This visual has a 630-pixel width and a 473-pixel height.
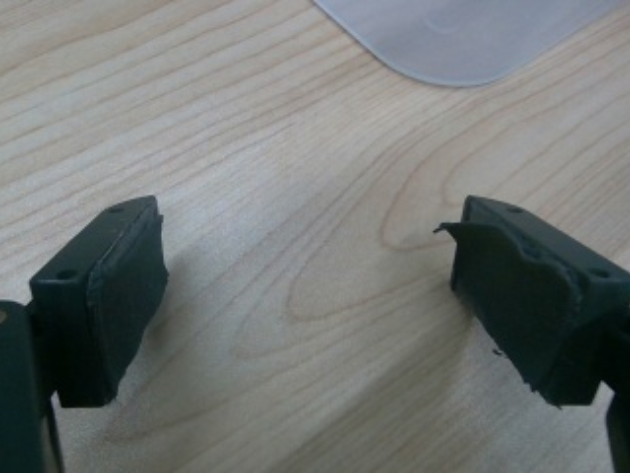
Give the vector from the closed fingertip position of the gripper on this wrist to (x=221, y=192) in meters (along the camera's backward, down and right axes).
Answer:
(-0.003, -0.014, -0.026)

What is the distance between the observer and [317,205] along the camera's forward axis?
0.381 ft

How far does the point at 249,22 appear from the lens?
0.471 ft

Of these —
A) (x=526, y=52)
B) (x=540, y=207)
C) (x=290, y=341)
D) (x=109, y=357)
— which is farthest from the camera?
(x=526, y=52)

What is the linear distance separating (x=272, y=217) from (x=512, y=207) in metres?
0.056

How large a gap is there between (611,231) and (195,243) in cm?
11.1

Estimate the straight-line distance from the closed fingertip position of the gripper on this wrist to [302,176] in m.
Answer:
0.021

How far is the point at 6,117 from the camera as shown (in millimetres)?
120

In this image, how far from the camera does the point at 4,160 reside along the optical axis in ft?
0.375

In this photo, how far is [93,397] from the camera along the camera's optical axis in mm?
67

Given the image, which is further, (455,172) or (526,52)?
(526,52)

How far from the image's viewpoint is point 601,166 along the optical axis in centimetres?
13.0

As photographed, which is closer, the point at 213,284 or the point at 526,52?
the point at 213,284

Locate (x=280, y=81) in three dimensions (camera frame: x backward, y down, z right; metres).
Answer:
(-0.133, -0.048, -0.011)

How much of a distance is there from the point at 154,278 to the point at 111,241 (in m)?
0.020

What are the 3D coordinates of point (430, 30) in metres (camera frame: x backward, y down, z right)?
(-0.147, -0.069, 0.038)

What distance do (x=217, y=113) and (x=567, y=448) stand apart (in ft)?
0.398

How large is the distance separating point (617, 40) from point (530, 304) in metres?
0.129

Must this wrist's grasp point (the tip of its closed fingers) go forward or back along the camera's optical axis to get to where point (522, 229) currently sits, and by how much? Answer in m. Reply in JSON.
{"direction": "back", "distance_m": 0.033}

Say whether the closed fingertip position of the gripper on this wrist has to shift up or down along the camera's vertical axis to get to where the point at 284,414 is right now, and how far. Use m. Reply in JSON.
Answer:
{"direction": "down", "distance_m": 0.037}

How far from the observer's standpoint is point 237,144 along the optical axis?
12.2 cm

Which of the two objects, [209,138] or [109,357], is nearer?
[109,357]

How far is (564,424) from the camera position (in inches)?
3.86

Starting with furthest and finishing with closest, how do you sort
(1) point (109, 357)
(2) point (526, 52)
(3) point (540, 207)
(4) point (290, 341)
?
(2) point (526, 52), (3) point (540, 207), (4) point (290, 341), (1) point (109, 357)

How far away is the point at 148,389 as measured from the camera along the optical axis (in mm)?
93

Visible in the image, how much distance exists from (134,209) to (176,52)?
0.075 metres

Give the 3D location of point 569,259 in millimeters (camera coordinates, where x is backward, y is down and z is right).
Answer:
(-71, 4, 40)
